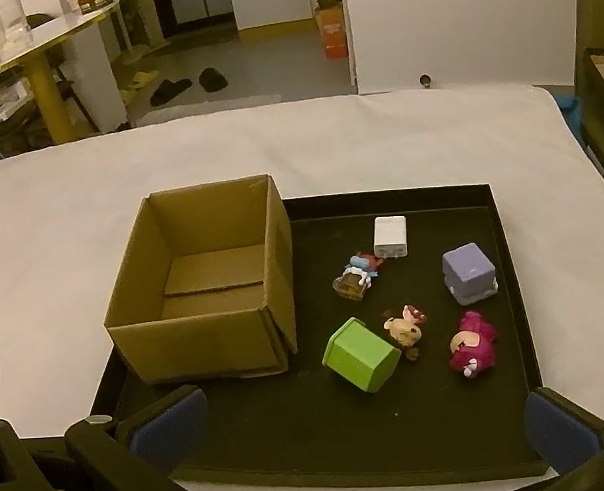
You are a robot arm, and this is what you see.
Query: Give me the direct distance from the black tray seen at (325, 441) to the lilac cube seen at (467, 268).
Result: 204 millimeters.
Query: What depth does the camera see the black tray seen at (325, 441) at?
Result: 384 millimeters.
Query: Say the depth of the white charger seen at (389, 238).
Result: 524 millimeters.
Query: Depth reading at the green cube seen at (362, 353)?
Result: 393 millimeters.
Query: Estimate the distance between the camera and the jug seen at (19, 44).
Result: 932 millimeters.
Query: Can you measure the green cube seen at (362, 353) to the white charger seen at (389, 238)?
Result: 168 millimeters.
